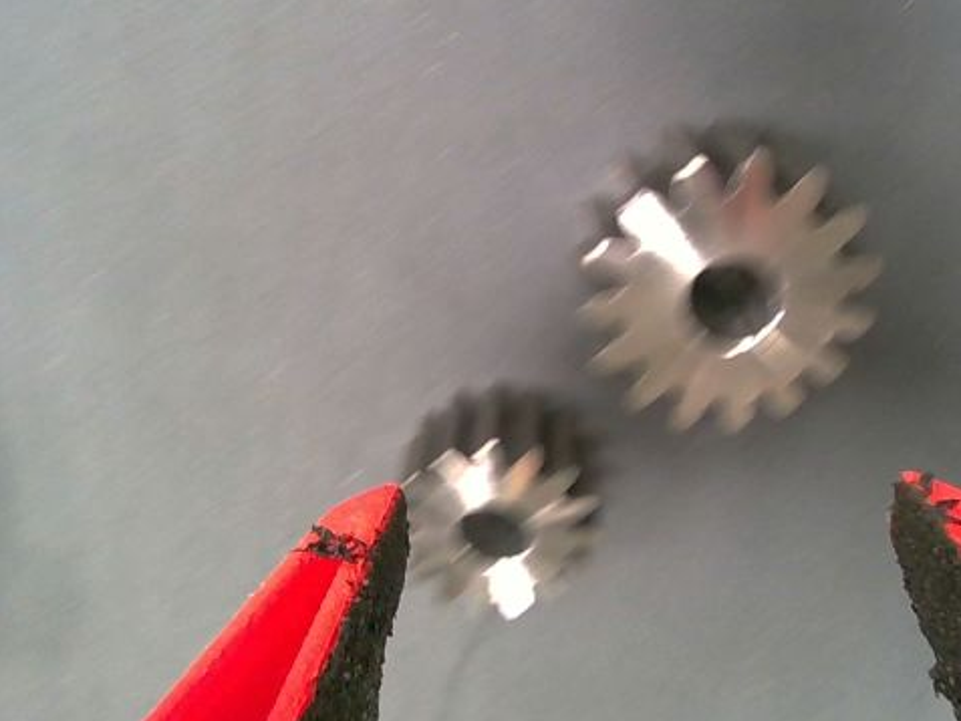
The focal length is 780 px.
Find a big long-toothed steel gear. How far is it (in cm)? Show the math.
Location: (730, 280)
Edge pixels: (601, 289), (861, 289)
Span in the image = 861 − 601 = 260 px
Physical span ≈ 4.7 cm
Distance = focal length × physical span ÷ span in the image = 780 × 4.7 ÷ 260 = 14.1 cm
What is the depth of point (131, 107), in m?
0.143
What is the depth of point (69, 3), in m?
0.135
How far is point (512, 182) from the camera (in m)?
0.155
